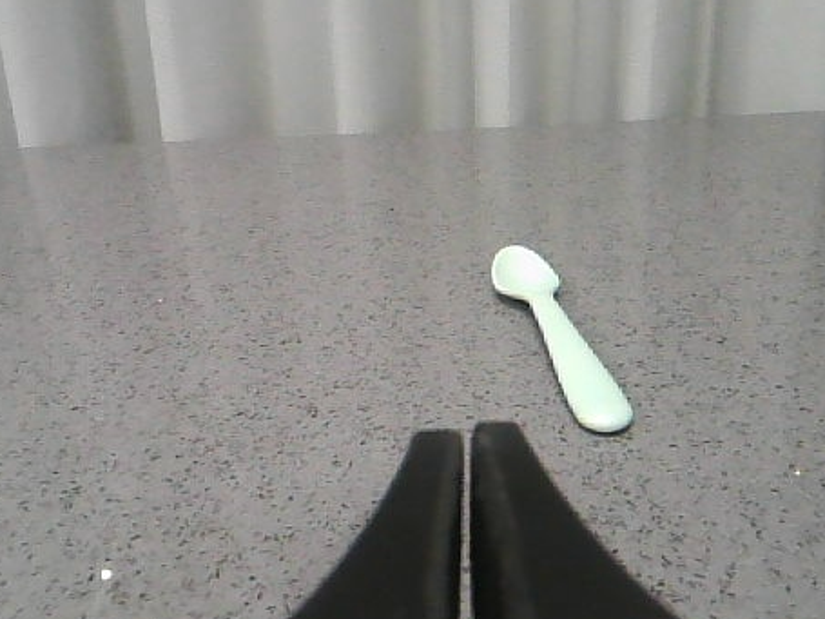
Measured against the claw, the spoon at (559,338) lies right.
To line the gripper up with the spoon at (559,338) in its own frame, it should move 47 millimeters to the right and 103 millimeters down.
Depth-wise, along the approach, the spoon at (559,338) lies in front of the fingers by 247 millimeters.
